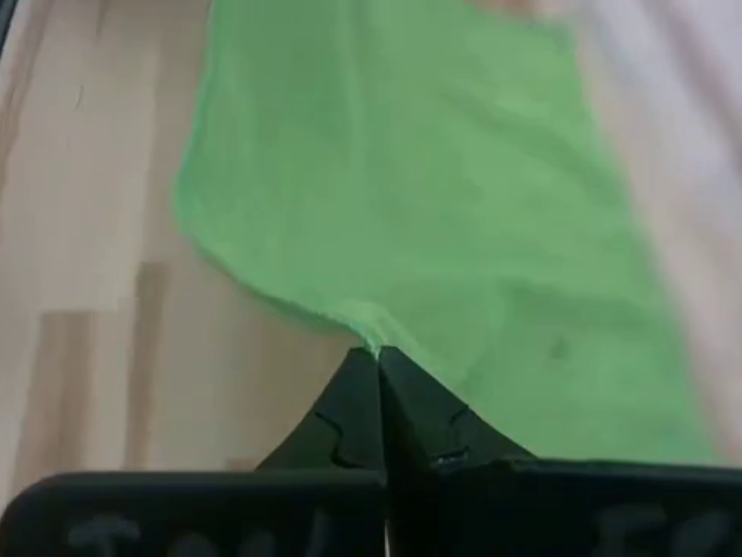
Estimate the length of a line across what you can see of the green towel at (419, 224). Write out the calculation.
Real size ≈ 28.0 cm
Opposite edges: (180, 215), (639, 234)
Size in the image = √((639 - 180)² + (234 - 215)²) = 459 px
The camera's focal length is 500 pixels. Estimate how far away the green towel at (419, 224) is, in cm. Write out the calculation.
Distance from the camera = focal length · real size / size in the image = 500 · 28.0 / 459 = 30.5 cm
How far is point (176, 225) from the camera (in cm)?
27.6
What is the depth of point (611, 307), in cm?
28.5
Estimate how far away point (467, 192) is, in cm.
31.2
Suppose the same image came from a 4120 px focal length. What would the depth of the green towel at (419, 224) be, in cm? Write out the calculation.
Distance from the camera = focal length · real size / size in the image = 4120 · 28.0 / 459 = 251.3 cm
